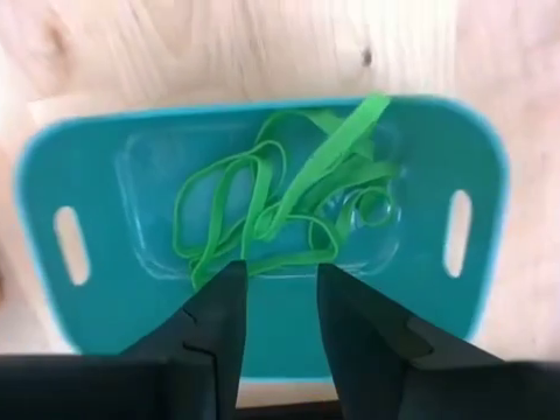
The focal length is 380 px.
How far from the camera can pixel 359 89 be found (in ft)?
0.537

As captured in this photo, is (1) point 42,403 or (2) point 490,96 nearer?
(1) point 42,403

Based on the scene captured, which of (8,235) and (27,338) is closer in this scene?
(8,235)

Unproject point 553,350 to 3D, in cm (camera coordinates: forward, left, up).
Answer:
(21.8, -14.9, -7.7)

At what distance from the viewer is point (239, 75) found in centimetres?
16.0

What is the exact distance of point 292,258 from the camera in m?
0.180

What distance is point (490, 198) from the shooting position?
0.121 meters

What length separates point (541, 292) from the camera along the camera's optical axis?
0.204 metres

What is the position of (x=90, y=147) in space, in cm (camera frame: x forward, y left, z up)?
(14.1, 7.4, 2.4)

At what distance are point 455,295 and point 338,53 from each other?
10.5cm

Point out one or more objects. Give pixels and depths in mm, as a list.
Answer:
- teal-green basket (79, 152): 134 mm

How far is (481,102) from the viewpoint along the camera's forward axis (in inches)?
6.55

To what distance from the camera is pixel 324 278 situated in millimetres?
98

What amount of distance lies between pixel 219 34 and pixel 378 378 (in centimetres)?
14.0

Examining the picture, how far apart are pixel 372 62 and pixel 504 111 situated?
61mm

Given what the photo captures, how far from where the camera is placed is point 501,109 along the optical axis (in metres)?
0.168

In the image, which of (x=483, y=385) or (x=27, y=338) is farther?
(x=27, y=338)

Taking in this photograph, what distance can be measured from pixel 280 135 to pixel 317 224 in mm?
44
